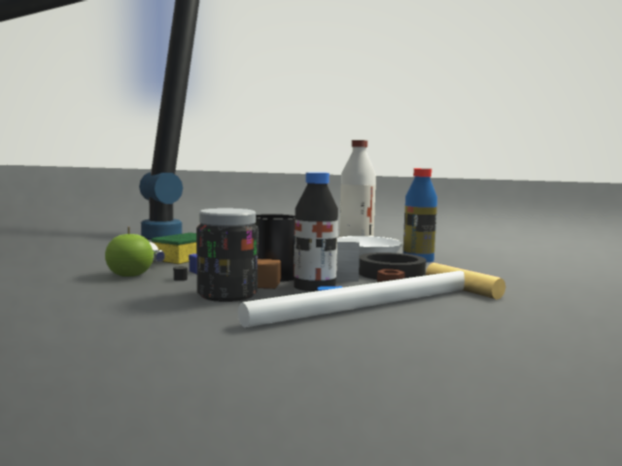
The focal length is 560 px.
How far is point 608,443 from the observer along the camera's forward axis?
1.123 feet

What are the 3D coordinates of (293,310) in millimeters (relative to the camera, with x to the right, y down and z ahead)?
(-17, 79, 570)

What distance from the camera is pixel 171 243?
86.1cm

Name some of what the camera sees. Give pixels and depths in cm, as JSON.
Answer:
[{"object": "nut", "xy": [390, 275], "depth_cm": 74.2}, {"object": "bottle", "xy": [420, 216], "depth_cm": 91.0}]

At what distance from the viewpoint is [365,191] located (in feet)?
3.325

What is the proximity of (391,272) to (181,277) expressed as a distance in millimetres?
284

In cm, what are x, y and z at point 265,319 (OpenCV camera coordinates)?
(-4.5, 8.6, 55.3)

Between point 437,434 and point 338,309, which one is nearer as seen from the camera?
point 437,434

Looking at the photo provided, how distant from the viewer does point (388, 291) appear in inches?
25.31

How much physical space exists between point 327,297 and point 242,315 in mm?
96

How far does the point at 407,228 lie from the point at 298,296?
0.392 metres

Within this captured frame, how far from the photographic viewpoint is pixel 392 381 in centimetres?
43.0

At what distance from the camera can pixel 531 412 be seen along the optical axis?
0.382 meters

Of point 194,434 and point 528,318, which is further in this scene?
point 528,318

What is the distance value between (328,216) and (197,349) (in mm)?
271

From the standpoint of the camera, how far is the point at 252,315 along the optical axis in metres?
0.543

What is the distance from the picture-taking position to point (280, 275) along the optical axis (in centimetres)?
75.6

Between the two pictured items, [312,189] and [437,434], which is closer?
[437,434]
